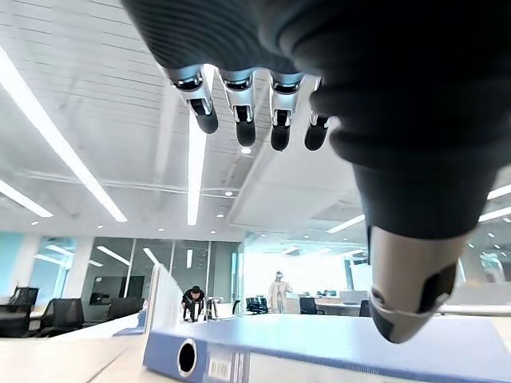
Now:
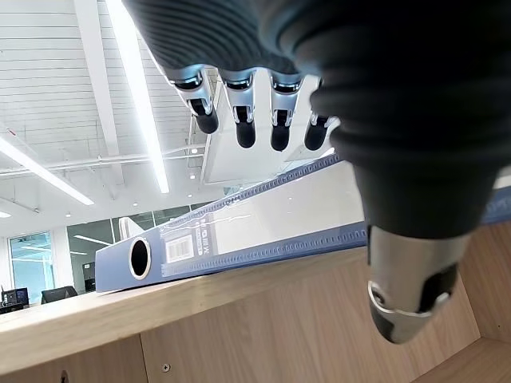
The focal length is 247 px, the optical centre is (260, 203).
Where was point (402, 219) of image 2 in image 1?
on the gripper
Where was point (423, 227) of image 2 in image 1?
on the gripper
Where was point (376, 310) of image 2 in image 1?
on the gripper
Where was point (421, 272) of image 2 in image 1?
on the gripper
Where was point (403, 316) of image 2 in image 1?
on the gripper
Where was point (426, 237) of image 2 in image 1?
on the gripper
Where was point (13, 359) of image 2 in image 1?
out of view
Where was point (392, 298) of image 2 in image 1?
on the gripper
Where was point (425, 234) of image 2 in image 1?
on the gripper
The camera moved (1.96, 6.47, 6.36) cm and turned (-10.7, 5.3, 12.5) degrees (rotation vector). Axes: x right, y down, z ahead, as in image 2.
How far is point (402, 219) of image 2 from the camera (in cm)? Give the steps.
Match in image 1: it moves with the camera, so can't triangulate
Estimated depth ≈ 6.3 cm
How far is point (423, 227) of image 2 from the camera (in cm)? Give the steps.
Match in image 1: it moves with the camera, so can't triangulate
Estimated depth ≈ 6.1 cm
